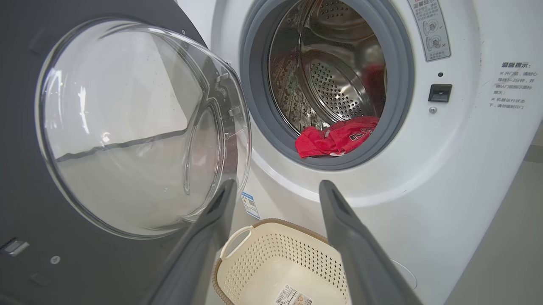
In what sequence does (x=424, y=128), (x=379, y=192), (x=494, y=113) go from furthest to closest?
1. (x=379, y=192)
2. (x=424, y=128)
3. (x=494, y=113)

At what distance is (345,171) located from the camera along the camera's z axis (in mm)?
395

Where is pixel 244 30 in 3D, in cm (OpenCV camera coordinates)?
(-4.8, -23.1, 37.9)

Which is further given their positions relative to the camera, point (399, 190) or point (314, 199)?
point (314, 199)

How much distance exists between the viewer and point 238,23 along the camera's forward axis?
38.1 centimetres

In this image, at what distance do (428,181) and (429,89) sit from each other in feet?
0.412

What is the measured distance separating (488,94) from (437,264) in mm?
287

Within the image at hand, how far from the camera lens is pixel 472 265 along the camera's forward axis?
0.295 metres

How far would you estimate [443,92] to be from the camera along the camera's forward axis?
0.240m

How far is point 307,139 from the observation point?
463 millimetres

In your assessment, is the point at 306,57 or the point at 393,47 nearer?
the point at 393,47

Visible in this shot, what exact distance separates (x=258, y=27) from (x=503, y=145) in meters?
0.377

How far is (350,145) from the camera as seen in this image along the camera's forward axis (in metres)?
0.400

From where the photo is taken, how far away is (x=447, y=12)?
20.4cm

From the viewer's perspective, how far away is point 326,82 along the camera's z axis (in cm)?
65.7

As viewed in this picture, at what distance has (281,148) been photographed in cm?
47.7

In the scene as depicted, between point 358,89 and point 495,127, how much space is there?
1.494 ft

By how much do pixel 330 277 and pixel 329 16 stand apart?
645 millimetres

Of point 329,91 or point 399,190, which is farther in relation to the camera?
point 329,91

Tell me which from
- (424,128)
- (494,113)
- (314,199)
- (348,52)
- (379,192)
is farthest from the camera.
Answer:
(348,52)

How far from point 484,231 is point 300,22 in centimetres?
58.4

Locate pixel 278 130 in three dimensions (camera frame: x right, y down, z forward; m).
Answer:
(0.017, -0.055, 0.490)

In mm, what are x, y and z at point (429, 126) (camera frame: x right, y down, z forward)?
(209, -37, 267)
